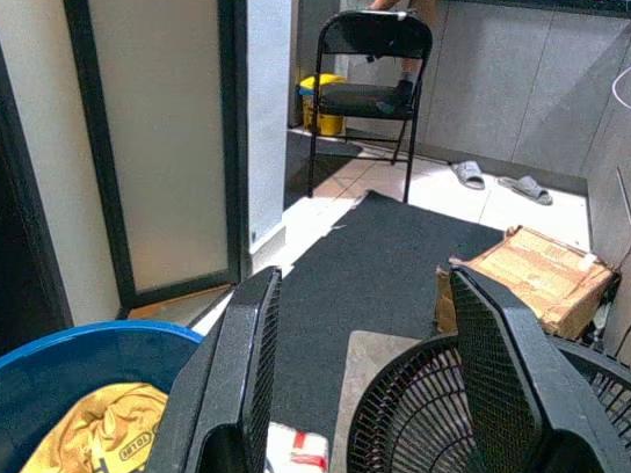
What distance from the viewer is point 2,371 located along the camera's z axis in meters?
0.47

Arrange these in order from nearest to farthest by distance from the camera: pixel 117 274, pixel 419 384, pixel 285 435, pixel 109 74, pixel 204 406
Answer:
pixel 204 406
pixel 419 384
pixel 285 435
pixel 109 74
pixel 117 274

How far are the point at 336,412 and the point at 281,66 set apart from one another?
891 mm

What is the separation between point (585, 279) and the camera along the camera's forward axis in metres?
1.15

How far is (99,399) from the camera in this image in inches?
21.28

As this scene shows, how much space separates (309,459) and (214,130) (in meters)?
0.78

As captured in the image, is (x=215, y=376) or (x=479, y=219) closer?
(x=215, y=376)

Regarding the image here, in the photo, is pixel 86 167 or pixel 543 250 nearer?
pixel 86 167

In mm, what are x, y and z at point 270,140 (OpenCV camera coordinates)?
(-127, -272, 1326)

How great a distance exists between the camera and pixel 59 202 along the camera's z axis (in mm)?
862

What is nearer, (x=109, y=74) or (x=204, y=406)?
(x=204, y=406)

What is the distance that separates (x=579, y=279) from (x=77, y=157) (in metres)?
1.18

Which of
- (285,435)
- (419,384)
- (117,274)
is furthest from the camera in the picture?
(117,274)

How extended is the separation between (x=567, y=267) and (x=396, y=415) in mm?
924

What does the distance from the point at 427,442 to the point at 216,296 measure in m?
1.01

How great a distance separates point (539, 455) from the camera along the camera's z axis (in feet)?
0.23

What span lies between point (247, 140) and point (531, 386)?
119.6 cm

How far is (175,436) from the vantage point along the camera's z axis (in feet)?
0.23

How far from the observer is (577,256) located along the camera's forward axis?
1217mm

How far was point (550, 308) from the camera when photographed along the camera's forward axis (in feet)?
3.51

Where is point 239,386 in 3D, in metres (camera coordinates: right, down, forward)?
(-0.012, 0.024, 0.074)

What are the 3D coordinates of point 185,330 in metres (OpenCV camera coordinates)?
(-0.145, 0.105, 0.523)

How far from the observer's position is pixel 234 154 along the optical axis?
47.64 inches
